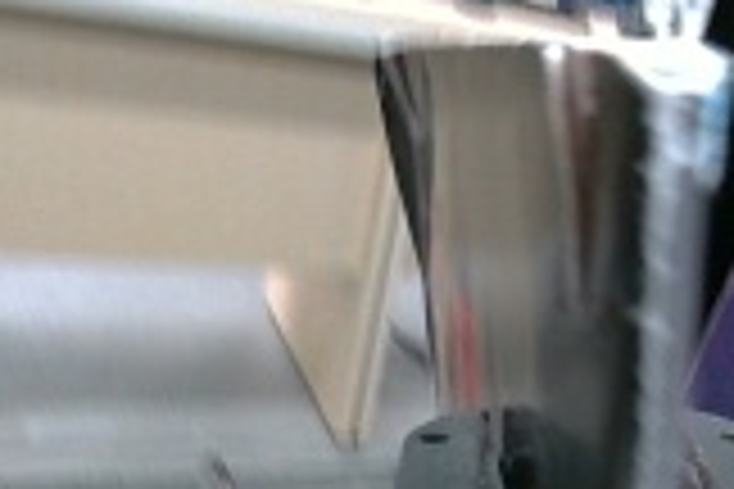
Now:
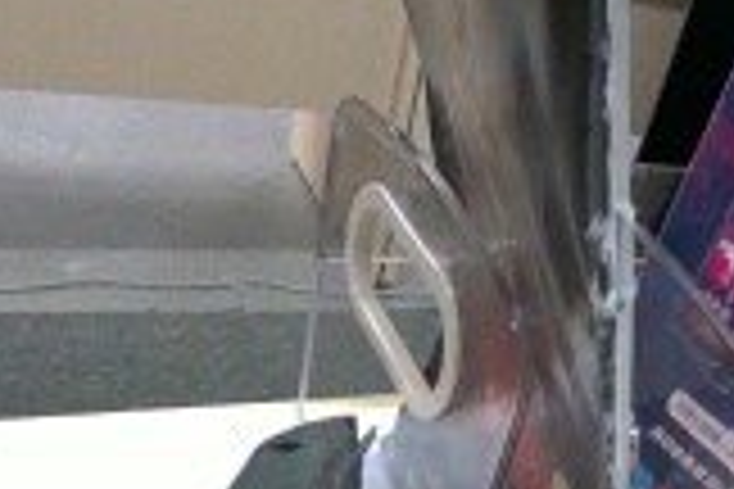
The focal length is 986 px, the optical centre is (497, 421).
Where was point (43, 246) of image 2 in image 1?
[5, 408]
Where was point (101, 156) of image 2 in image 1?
[73, 311]
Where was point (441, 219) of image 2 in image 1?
out of view
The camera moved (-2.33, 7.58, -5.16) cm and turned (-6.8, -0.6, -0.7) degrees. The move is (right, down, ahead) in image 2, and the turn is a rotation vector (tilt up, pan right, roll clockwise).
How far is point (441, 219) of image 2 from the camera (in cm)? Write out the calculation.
Same point in image 1: out of view, so can't triangulate
Depth ~ 24.1 cm
